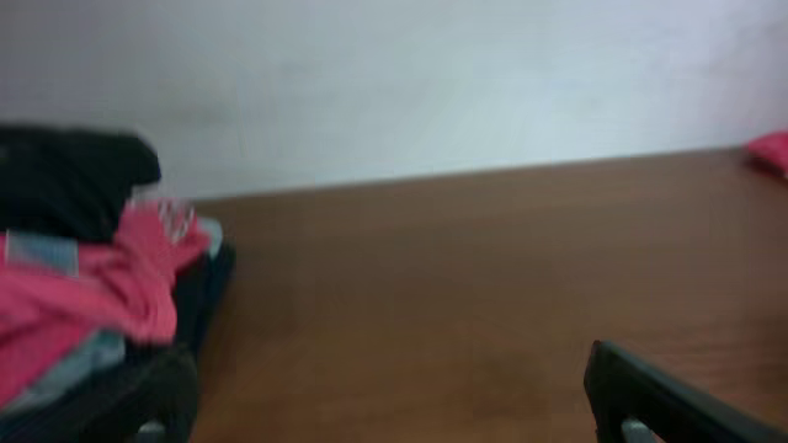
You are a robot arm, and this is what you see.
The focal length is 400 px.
Where's the dark cloth at 72,171 relative to the claw, left or right? Left, I think.
What advance is still needed to bring the fingertips level with the dark cloth at 72,171 in cm? About 19.3 centimeters, forward only.
